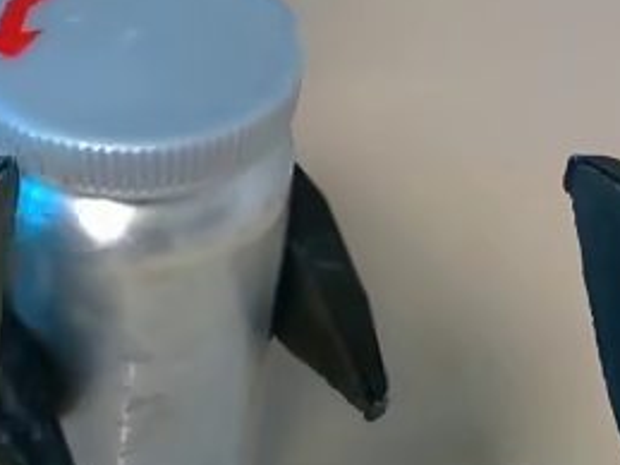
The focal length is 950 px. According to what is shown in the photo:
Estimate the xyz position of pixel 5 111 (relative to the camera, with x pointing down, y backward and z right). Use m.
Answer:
(-0.018, -0.133, -0.045)

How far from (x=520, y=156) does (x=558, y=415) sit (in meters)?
0.11

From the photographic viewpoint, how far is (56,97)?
13.5 centimetres

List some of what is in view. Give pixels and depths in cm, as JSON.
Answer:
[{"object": "bottle", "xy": [142, 257], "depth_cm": 14.6}]

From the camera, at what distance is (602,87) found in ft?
1.31

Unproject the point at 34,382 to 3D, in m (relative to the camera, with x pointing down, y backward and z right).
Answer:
(0.026, -0.167, -0.049)

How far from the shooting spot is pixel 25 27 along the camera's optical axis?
14.5 cm

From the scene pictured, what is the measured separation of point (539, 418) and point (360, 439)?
5.4 centimetres

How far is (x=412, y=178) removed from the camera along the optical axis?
0.36m

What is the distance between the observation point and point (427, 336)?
1.028 ft

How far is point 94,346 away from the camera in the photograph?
0.16 metres

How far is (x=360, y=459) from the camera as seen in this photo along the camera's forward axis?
0.932ft

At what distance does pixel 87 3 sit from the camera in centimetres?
15.1

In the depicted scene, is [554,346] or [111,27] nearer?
[111,27]

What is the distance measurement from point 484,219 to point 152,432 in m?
0.20

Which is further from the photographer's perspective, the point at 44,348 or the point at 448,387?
the point at 448,387

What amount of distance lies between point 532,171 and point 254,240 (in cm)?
22.8

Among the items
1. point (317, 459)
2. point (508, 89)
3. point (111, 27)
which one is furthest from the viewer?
point (508, 89)
